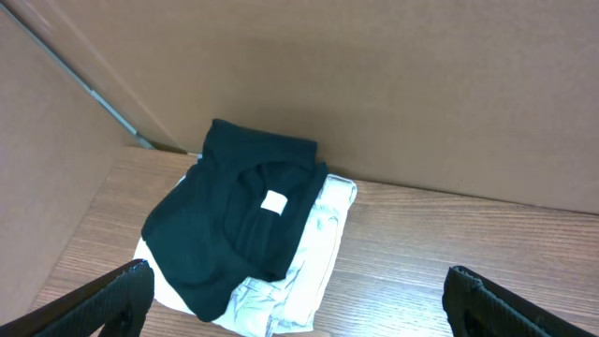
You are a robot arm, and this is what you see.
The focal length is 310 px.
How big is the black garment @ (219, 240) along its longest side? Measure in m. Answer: 0.261
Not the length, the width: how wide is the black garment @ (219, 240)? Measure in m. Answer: 0.181
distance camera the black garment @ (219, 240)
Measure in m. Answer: 0.374
